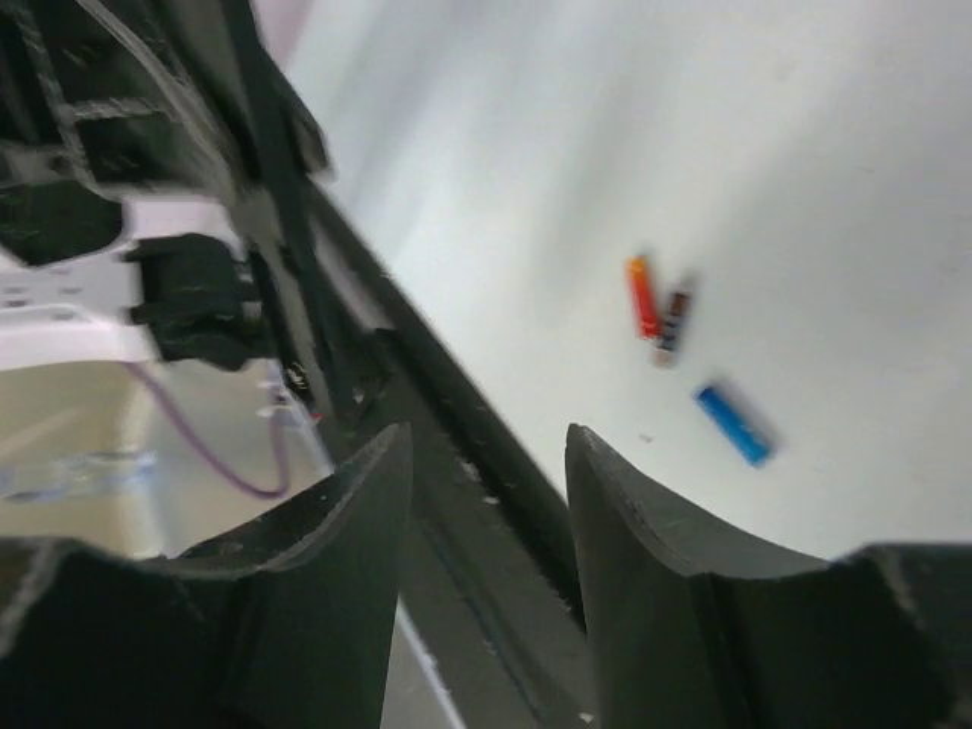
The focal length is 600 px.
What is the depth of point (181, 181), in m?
0.167
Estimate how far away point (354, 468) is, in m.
0.108
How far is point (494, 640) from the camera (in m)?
0.364
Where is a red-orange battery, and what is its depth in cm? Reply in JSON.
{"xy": [640, 274], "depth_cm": 30.6}
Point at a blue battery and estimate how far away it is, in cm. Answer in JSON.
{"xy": [751, 444], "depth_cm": 26.7}
